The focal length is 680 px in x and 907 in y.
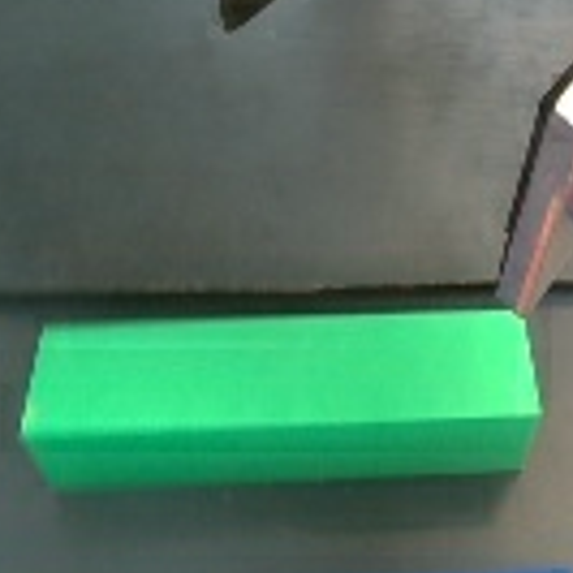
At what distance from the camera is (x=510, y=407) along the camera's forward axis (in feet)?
0.833

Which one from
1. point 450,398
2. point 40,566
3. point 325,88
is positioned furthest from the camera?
point 325,88

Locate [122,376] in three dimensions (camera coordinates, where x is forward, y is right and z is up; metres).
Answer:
(0.273, -0.064, -0.027)

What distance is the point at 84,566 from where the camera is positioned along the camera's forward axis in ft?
0.910

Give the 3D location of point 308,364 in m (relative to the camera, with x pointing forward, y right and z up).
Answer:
(0.269, 0.009, -0.023)

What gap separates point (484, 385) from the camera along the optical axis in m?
0.259

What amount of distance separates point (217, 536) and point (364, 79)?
0.163 m

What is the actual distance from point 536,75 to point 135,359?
200 mm

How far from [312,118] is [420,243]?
0.067 m

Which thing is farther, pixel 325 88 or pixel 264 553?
pixel 325 88

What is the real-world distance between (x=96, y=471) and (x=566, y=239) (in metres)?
0.213

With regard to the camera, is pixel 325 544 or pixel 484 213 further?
pixel 484 213

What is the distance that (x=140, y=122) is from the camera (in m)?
0.317

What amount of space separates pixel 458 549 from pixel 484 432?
0.038 m

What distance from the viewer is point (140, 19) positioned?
0.312 meters

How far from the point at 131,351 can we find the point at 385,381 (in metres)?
0.102

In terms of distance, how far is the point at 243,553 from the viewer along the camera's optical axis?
27.5cm

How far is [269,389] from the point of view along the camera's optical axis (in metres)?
0.265

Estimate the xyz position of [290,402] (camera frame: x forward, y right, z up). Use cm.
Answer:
(26.2, 0.2, -3.3)

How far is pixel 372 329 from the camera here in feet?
0.898

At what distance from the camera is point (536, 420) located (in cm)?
25.4

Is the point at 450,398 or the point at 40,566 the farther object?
the point at 40,566

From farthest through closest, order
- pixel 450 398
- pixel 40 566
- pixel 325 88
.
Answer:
1. pixel 325 88
2. pixel 40 566
3. pixel 450 398
